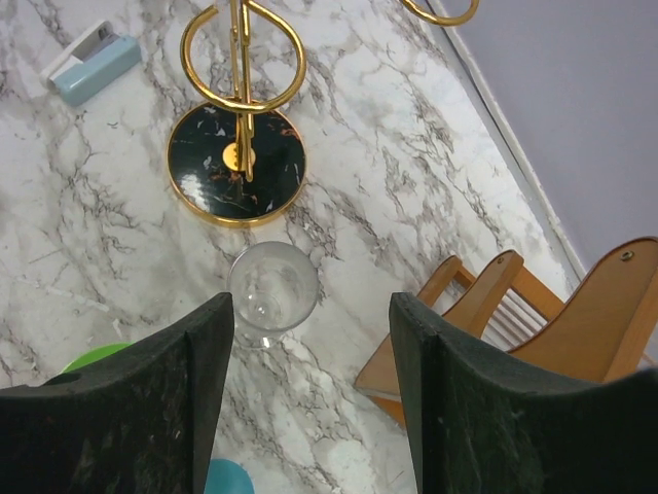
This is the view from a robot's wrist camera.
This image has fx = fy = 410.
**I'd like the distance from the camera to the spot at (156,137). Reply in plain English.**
Measured from the camera, the spot at (156,137) is 45.9 centimeters away.

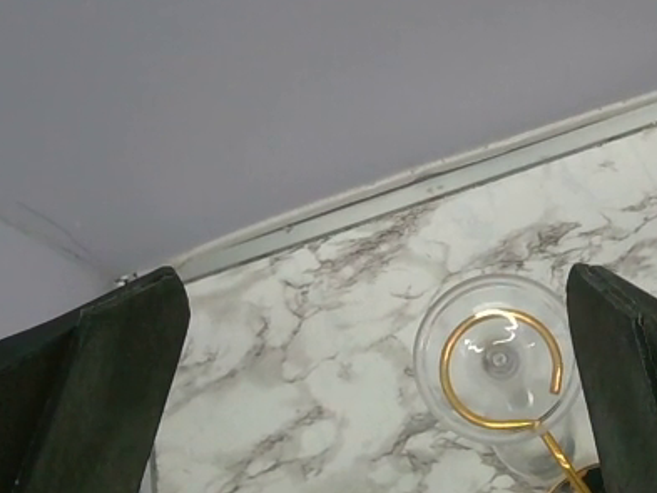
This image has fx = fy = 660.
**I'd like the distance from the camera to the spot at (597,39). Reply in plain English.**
Measured from the camera, the spot at (597,39) is 53.7 centimeters away.

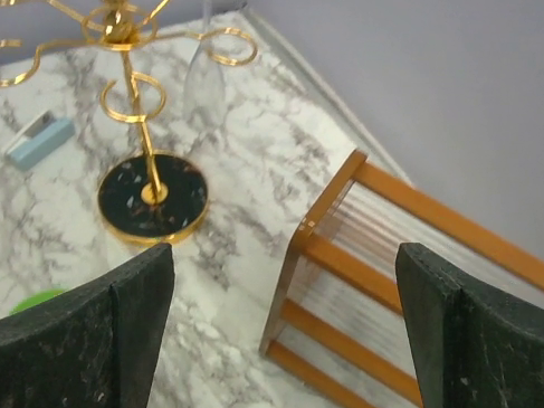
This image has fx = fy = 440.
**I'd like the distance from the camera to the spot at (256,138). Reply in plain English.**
Measured from the camera, the spot at (256,138) is 75.4 centimeters away.

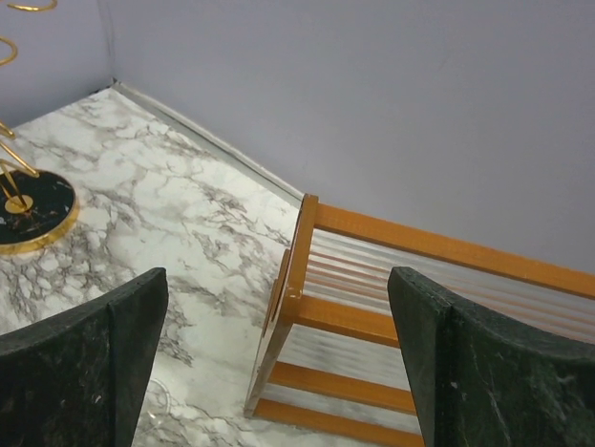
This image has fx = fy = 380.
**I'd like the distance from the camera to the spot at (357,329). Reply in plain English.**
Measured from the camera, the spot at (357,329) is 24.4 centimeters away.

